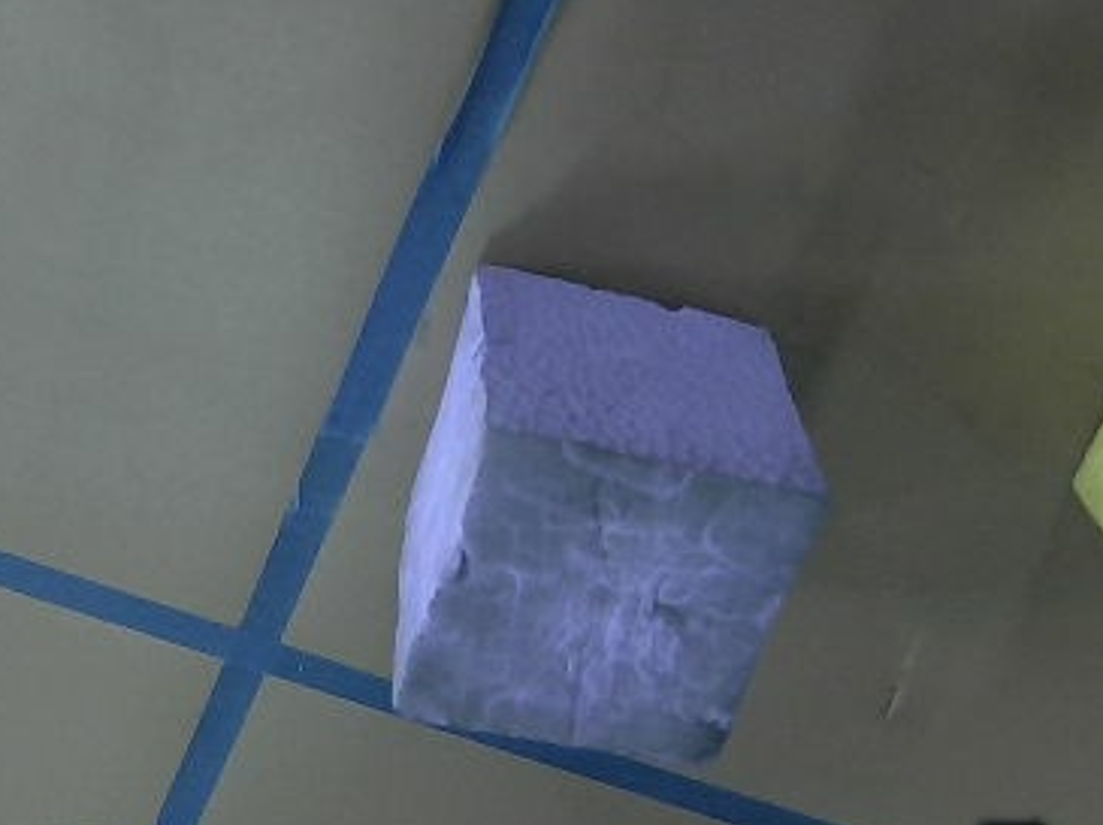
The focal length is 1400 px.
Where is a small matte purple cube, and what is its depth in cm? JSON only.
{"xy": [599, 521], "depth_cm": 22.5}
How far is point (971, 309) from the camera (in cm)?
26.8
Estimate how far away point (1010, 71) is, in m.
0.246
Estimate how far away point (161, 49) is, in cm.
25.0
